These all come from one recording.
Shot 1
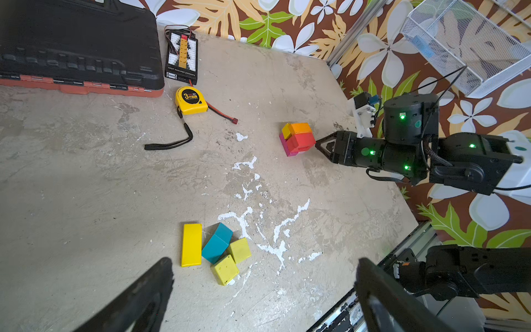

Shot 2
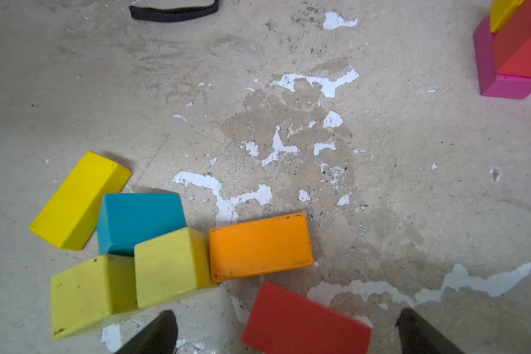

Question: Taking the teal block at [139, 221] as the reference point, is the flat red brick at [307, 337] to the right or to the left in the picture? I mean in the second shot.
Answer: Right

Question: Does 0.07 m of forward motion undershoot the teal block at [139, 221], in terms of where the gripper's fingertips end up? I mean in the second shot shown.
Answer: No

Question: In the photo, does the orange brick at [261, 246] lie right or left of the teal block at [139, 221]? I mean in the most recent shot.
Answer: Right

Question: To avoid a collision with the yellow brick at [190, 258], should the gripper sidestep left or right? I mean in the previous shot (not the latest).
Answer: Right

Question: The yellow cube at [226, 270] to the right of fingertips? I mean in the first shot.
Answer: No

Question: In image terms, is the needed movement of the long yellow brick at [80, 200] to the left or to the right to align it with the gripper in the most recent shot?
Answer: Right

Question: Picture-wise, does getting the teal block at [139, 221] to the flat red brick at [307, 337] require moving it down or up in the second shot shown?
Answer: Down

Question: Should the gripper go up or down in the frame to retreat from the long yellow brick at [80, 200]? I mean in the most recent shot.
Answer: Down

